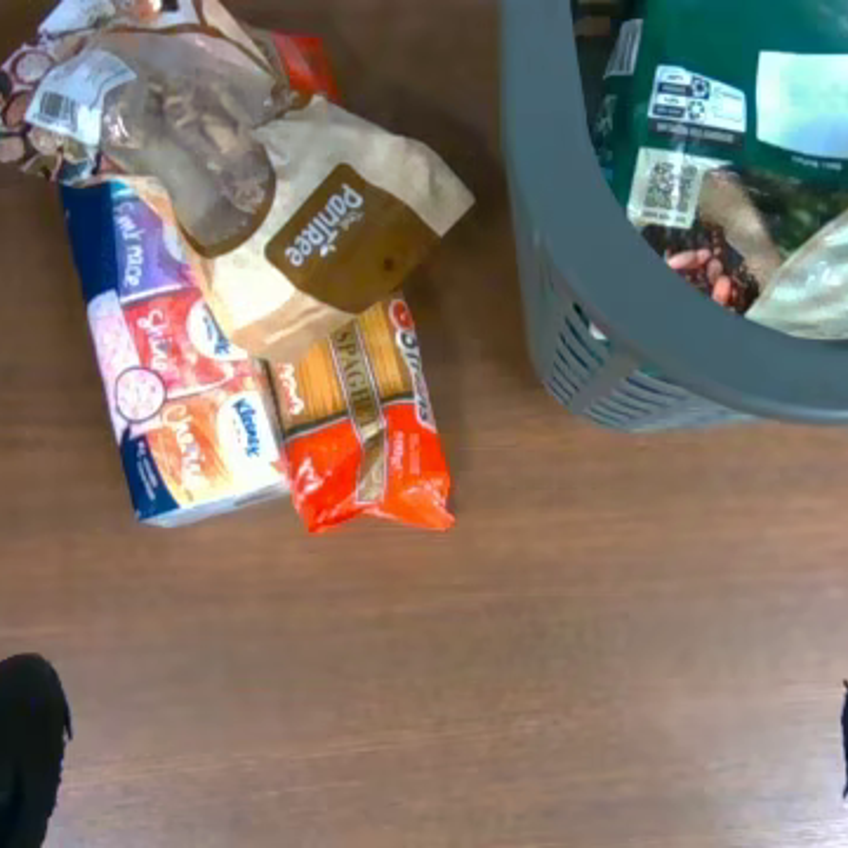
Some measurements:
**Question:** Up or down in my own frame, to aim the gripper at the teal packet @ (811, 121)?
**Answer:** up

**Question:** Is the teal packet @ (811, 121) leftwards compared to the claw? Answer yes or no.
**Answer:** no

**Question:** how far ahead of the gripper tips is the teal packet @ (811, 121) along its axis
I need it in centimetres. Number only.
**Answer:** 29.4

